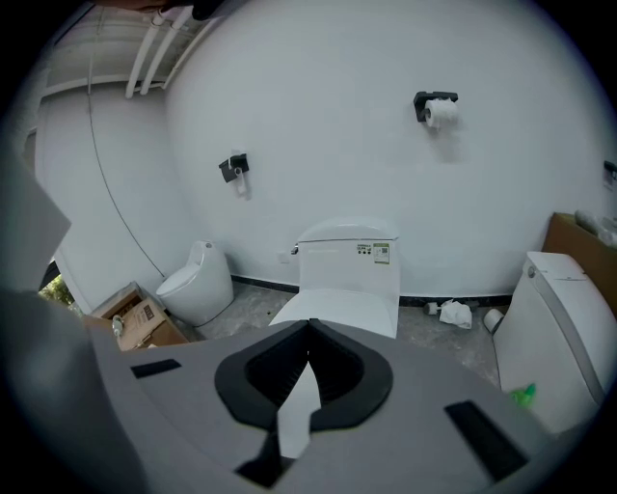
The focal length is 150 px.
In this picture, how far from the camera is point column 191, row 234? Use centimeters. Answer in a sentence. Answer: From the lens, point column 191, row 234 is about 139.2 centimeters away.
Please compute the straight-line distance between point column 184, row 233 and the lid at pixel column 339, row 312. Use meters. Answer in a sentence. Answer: Going straight from point column 184, row 233 to the lid at pixel column 339, row 312 covers 1.778 meters.
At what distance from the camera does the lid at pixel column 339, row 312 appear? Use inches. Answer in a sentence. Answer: In camera coordinates, the lid at pixel column 339, row 312 has a depth of 15.4 inches.
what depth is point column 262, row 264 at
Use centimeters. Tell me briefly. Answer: Point column 262, row 264 sits 120.8 centimeters from the camera.
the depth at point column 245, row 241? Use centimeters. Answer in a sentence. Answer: Measured from the camera, point column 245, row 241 is 116.7 centimeters away.
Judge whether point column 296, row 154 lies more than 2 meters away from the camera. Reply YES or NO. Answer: NO
